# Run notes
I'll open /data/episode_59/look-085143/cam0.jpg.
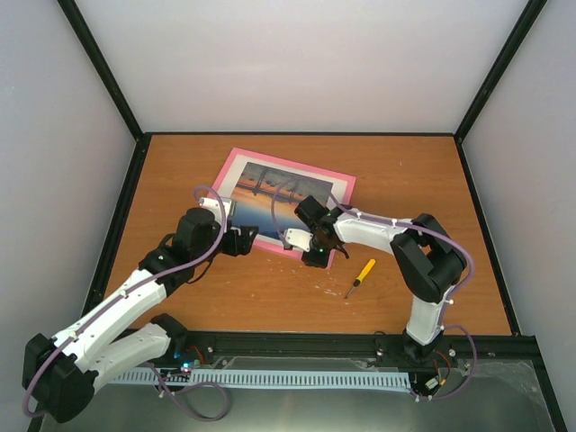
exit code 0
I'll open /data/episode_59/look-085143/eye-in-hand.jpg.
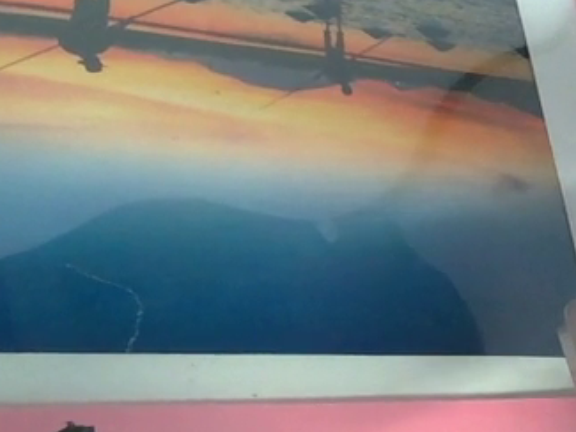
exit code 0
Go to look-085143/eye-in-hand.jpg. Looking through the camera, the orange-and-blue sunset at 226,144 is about 32.1 centimetres away.
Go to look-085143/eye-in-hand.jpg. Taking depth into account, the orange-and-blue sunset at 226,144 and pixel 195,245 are 5.3 centimetres apart.
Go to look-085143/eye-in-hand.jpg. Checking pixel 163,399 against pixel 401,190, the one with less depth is pixel 163,399.
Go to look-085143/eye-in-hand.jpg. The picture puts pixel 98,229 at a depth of 29.1 centimetres.
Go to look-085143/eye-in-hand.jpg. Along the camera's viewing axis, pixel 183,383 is 26.7 centimetres out.
